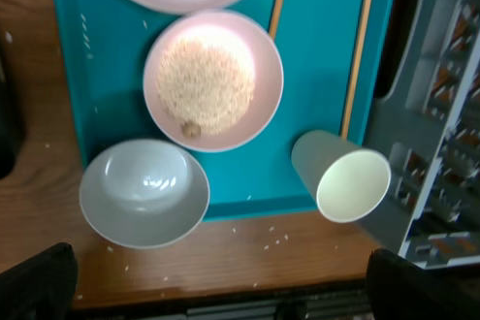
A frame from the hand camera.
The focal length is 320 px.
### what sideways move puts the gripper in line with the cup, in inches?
right by 4 inches

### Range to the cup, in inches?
12 inches

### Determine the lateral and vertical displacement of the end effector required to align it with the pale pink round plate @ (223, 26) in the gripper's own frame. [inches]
right by 0 inches / up by 2 inches

